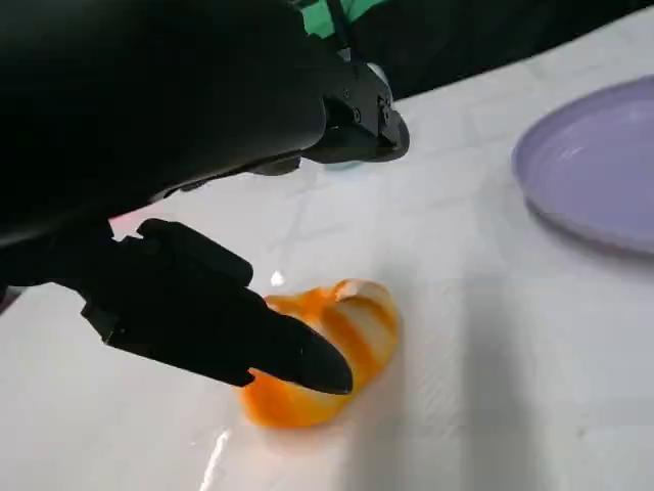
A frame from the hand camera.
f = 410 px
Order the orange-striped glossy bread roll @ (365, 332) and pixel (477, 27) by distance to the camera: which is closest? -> It looks like the orange-striped glossy bread roll @ (365, 332) is nearer.
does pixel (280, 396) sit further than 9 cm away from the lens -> yes
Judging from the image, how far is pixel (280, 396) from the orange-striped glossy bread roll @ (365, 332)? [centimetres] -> They're about 5.4 cm apart.
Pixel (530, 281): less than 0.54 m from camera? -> yes
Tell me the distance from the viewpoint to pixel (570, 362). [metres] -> 0.191 m, roughly.
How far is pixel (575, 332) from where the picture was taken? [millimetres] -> Roughly 201 mm from the viewpoint.
